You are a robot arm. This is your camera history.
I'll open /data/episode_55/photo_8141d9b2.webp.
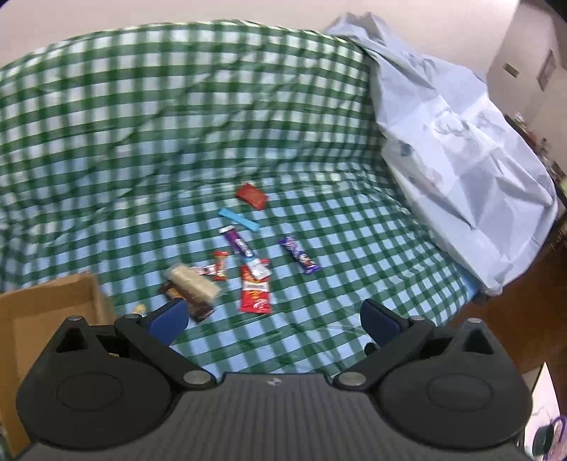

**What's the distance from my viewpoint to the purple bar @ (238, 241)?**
24.8 inches.

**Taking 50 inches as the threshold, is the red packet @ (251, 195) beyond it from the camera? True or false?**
False.

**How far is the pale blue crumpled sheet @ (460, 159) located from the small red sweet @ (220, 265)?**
35.6 inches.

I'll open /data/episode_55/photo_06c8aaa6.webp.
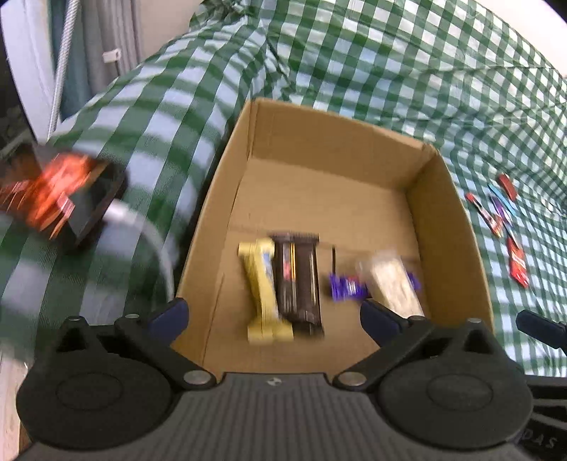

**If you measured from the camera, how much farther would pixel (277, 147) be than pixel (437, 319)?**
3.9 inches.

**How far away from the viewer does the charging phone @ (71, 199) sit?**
5.4 inches.

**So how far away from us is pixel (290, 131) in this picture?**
13.3 inches.

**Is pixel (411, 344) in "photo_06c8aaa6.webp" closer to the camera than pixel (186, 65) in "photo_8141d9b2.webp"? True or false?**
True.

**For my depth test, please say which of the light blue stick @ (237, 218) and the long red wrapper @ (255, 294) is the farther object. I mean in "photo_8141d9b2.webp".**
The light blue stick.

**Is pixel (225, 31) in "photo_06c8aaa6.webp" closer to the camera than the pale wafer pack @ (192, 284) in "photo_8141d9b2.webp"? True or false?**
True.

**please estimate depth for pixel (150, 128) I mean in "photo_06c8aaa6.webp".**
8.2 inches.

